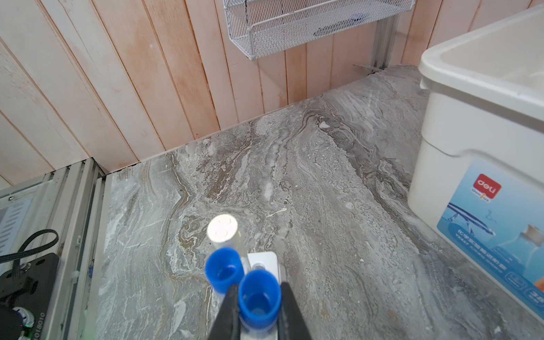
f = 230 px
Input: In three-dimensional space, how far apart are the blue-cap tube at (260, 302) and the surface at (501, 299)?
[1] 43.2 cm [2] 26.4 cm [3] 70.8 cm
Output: [2] 26.4 cm
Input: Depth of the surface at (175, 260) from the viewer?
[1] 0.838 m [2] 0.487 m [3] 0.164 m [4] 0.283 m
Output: [4] 0.283 m
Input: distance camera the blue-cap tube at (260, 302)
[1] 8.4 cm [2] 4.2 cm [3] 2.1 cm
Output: [1] 8.4 cm
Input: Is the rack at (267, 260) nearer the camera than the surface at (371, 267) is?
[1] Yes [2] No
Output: [1] Yes
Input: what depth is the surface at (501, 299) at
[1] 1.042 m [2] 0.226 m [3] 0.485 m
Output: [2] 0.226 m
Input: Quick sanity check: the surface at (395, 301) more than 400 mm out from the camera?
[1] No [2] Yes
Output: [1] No
